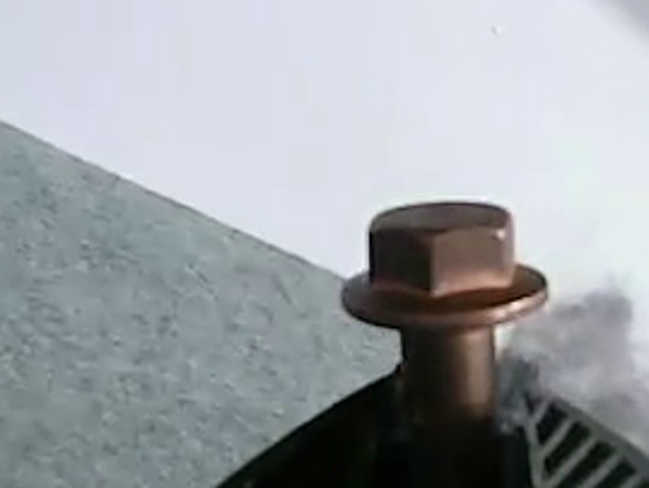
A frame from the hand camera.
farther from camera (the bolt near (445, 303) vs pixel (215, 93)):
pixel (215, 93)
depth to pixel (507, 196) (millimeters):
596
closer to camera (pixel (133, 298) vs pixel (367, 448)):
pixel (367, 448)
pixel (300, 460) depth from viewpoint (millimeters):
119
